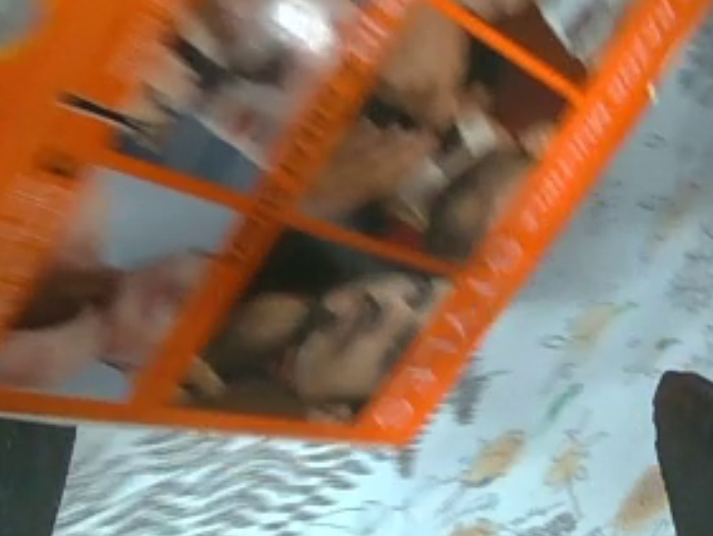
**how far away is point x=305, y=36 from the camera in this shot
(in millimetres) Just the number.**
111

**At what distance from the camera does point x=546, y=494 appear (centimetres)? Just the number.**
29.1

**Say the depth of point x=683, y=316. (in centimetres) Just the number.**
27.9

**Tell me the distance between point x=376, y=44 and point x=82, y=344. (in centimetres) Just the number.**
4.9

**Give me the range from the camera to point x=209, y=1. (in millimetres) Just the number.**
101

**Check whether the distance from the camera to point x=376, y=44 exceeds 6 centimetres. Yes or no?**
yes

